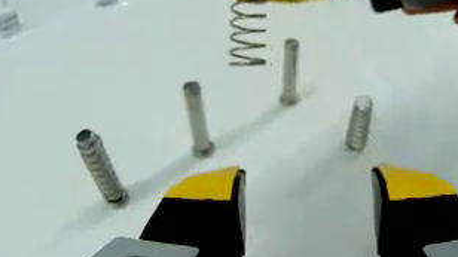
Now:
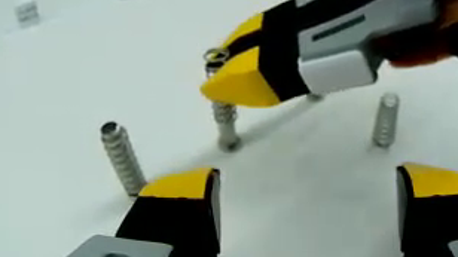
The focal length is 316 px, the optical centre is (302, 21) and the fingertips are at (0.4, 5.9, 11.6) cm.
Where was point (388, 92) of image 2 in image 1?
[362, 96]
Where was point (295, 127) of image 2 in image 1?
[268, 131]
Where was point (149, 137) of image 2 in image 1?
[125, 144]
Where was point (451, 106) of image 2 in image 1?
[426, 107]
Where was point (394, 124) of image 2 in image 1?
[367, 128]
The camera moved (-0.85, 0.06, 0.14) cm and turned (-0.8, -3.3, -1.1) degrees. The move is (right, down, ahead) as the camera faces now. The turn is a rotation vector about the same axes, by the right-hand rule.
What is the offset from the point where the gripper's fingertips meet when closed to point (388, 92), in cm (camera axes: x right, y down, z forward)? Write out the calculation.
Same point in image 1: (362, 96)
Lens distortion: small
With the camera's turn undone = (362, 96) rotated by (0.8, 3.3, 1.1) degrees = (379, 94)
Disparity in x = 379 − 388 = -9 px, too small to triangulate
Depth by eye ≈ 25.9 cm
Right of the camera ≈ 7.4 cm
Down from the camera ≈ 6.1 cm
Offset = (right, down, depth) − fingertips = (7.4, 6.1, 25.9) − (0.4, 5.9, 11.6) = (7.0, 0.2, 14.3) cm
Would the fingertips close on that exact spot? no
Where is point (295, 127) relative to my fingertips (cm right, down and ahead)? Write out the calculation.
Same point in image 1: (268, 131)
Lens distortion: too large to triangulate
Depth by eye ≈ 23.2 cm
Right of the camera ≈ -0.6 cm
Down from the camera ≈ 8.1 cm
Offset = (right, down, depth) − fingertips = (-0.6, 8.1, 23.2) − (0.4, 5.9, 11.6) = (-1.0, 2.2, 11.6) cm
Would the fingertips close on that exact spot? no
